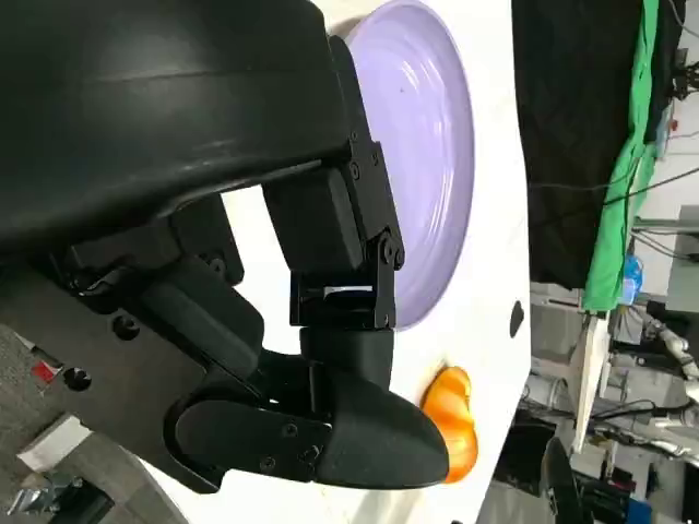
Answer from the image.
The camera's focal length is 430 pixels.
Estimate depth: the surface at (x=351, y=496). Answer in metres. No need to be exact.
0.33 metres
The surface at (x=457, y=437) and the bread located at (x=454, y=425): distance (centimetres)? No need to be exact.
1 centimetre
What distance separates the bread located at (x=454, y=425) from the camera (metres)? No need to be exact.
0.39 metres
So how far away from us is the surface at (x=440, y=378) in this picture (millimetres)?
426 millimetres
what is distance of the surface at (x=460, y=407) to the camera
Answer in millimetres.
406 millimetres
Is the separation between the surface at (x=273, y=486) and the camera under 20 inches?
Yep
